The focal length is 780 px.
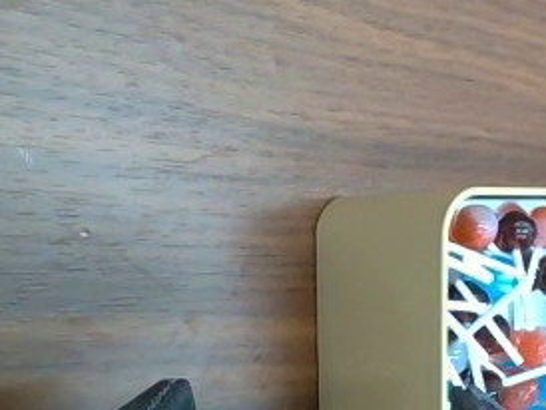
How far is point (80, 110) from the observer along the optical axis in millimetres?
182

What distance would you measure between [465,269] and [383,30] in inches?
2.90

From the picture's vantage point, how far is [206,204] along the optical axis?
0.649 ft

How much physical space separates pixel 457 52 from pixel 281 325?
0.104 m

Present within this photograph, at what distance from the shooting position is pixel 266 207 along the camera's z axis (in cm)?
20.7

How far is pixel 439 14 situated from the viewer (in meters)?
0.240

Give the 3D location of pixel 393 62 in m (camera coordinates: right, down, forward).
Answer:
(0.036, -0.042, 0.230)

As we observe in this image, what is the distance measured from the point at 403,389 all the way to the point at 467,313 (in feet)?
0.162

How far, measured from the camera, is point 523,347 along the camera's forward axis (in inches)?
9.44

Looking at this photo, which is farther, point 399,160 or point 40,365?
point 399,160

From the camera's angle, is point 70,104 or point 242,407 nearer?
point 70,104

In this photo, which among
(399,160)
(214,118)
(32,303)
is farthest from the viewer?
(399,160)

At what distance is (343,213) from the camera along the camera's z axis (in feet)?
0.675

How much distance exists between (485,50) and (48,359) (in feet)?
0.536

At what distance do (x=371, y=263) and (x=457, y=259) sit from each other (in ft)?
0.098

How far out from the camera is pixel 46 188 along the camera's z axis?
0.178 m

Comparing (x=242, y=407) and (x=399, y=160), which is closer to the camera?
(x=242, y=407)

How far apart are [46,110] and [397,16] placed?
107 millimetres

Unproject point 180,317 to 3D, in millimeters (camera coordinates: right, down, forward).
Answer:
(-22, 28, 193)

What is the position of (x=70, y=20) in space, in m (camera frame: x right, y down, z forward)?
(-0.044, -0.040, 0.182)

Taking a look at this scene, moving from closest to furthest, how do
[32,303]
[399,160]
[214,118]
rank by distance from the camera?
[32,303]
[214,118]
[399,160]

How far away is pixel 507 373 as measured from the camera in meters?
0.235

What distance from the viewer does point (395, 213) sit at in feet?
0.612
